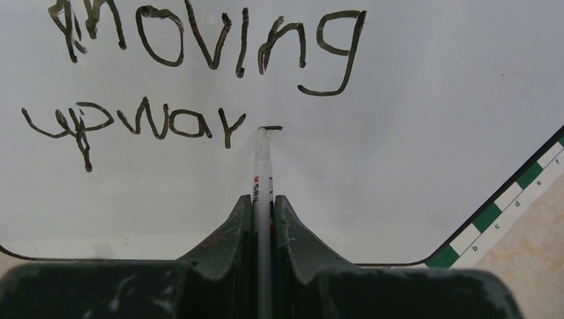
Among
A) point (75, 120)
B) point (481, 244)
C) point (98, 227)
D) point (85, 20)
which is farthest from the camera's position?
point (481, 244)

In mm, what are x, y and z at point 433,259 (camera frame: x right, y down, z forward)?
(175, 116, 362)

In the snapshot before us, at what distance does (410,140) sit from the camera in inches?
7.58

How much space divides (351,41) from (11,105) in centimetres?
18.0

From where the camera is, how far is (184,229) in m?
0.258

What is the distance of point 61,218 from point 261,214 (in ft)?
0.704

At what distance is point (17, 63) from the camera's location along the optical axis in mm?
145

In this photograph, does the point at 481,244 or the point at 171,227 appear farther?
the point at 481,244

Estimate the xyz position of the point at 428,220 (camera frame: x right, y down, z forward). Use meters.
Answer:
(0.125, 0.052, 0.266)

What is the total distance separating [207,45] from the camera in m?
0.143

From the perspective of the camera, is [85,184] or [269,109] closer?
[269,109]

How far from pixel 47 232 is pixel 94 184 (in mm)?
91

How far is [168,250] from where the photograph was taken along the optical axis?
11.13 inches

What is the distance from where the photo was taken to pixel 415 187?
0.754ft

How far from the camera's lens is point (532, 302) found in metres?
0.380

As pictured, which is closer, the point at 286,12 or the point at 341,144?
the point at 286,12

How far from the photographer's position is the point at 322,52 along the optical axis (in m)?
0.148

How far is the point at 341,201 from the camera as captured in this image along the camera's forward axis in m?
0.241

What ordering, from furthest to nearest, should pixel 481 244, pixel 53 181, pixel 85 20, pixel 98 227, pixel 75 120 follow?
pixel 481 244 > pixel 98 227 > pixel 53 181 > pixel 75 120 > pixel 85 20

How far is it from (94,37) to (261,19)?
0.251ft

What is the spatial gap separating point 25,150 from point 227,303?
20.5 cm

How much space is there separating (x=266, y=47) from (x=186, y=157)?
90 millimetres

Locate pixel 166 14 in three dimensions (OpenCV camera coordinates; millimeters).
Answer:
(-50, -62, 132)
